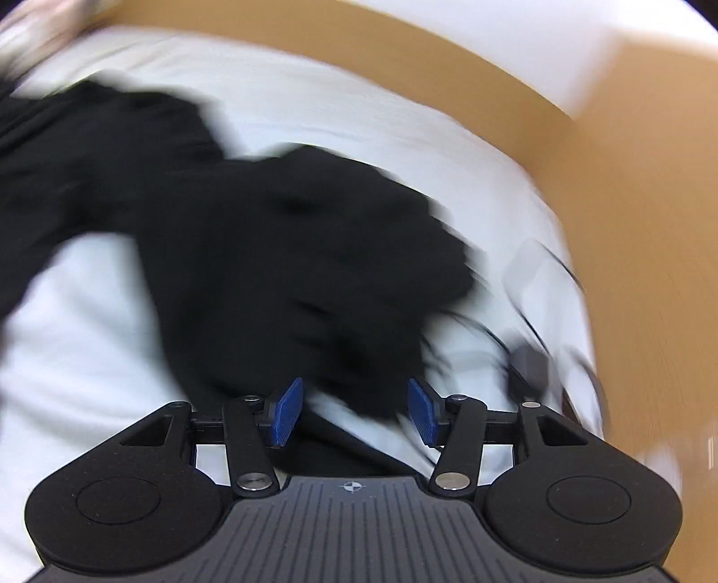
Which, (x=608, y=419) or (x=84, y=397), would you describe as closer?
(x=84, y=397)

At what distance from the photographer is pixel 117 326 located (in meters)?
0.21

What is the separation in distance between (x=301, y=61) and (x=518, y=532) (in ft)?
3.28

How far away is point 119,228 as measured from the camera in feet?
0.86

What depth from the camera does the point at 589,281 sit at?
17.96 inches

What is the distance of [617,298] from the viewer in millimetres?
384

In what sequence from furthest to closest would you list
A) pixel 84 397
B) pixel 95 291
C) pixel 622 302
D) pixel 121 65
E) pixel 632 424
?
pixel 121 65, pixel 622 302, pixel 632 424, pixel 95 291, pixel 84 397

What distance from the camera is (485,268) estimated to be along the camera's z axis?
428mm

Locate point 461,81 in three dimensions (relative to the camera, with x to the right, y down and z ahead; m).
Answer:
(0.255, -0.561, 0.678)

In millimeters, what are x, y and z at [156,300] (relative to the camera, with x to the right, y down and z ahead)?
(-160, -3, 225)

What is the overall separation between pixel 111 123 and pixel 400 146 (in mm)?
534

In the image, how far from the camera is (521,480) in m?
0.05

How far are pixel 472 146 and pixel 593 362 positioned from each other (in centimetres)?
63.7

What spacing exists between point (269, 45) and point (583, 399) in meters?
1.07

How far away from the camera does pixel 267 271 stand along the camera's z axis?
0.25 metres

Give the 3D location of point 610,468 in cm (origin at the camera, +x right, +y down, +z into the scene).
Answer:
(5.3, 3.5, 4.9)

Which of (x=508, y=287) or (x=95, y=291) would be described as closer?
(x=95, y=291)

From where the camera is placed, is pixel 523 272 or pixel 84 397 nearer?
pixel 84 397

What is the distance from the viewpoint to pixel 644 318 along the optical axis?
32.3 cm

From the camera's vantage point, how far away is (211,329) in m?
0.22

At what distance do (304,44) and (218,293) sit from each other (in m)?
0.83

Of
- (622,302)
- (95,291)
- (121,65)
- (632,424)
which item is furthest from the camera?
(121,65)

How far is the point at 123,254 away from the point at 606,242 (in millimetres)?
662
